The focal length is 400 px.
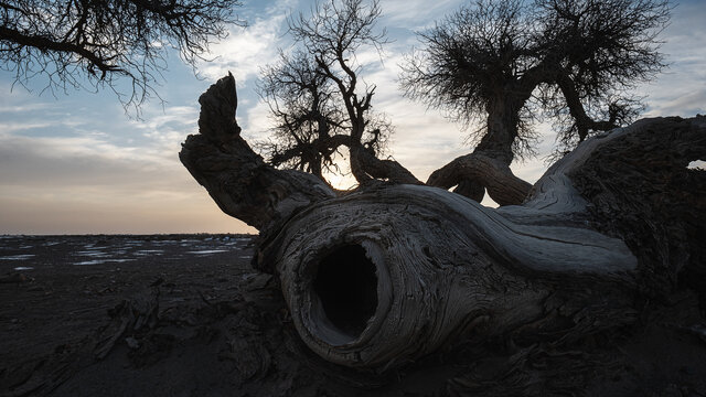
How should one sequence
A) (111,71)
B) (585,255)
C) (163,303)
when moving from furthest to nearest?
(111,71)
(163,303)
(585,255)

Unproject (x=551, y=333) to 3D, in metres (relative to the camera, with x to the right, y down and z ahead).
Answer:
(1.39, 0.95, 2.80)

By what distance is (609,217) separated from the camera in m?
3.56

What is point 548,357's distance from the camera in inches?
103

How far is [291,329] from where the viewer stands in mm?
3217

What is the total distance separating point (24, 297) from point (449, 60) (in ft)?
33.2

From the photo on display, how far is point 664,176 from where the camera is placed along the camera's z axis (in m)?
3.81

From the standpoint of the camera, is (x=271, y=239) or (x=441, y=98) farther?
(x=441, y=98)

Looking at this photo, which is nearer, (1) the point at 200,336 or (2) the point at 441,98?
(1) the point at 200,336

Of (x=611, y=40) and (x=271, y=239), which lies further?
(x=611, y=40)

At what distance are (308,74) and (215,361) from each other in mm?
11179

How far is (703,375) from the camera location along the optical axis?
256 cm

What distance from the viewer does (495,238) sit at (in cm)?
294

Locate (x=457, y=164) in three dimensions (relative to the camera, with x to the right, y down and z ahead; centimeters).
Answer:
(222, -72, 852)

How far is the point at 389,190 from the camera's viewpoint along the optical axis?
10.7 feet

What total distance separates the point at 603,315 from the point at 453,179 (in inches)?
241

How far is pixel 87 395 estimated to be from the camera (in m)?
2.66

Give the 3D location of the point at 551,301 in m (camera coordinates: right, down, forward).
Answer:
(1.43, 0.74, 2.89)

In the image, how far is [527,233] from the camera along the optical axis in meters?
3.27

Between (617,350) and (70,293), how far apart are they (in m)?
5.78

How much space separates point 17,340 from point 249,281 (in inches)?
80.8

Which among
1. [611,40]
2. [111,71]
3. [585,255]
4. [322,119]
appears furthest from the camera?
[322,119]

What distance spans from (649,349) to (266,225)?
320 centimetres
